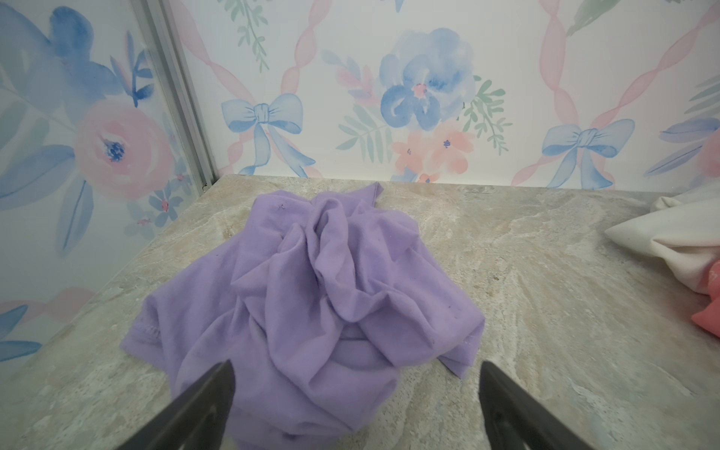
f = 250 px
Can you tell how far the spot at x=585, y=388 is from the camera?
approx. 0.191 meters
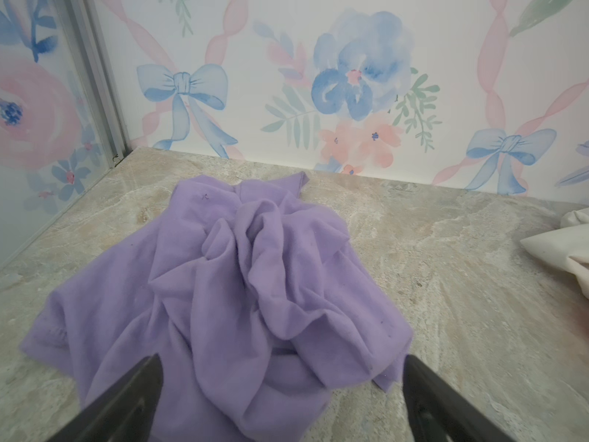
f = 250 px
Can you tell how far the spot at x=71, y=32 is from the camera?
approx. 0.321 meters
